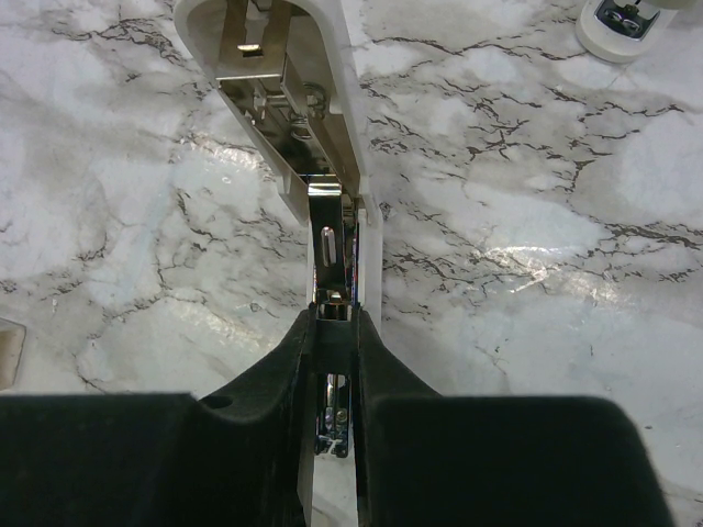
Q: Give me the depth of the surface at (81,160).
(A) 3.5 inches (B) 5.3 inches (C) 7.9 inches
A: C
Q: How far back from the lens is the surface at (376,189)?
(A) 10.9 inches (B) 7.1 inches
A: B
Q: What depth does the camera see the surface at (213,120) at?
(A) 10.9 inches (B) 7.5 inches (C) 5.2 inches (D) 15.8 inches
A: B
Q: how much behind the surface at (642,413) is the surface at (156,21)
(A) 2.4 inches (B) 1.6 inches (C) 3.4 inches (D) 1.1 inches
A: D
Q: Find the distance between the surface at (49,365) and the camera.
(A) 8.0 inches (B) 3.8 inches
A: A
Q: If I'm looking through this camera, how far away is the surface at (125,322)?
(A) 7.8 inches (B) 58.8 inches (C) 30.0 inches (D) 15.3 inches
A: A
